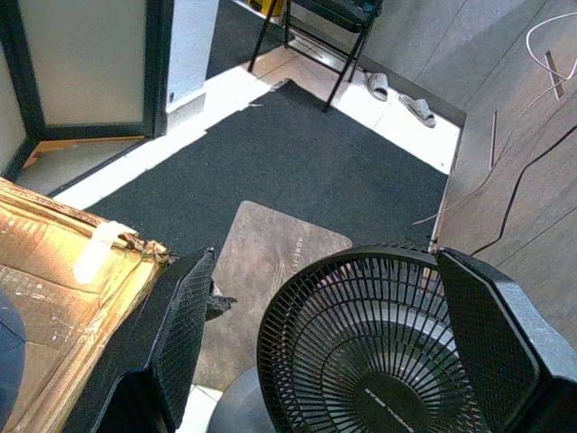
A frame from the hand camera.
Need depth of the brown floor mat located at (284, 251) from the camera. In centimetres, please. 100.1cm
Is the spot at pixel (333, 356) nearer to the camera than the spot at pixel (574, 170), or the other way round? the spot at pixel (333, 356)
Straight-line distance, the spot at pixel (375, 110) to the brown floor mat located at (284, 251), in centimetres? 94.5cm
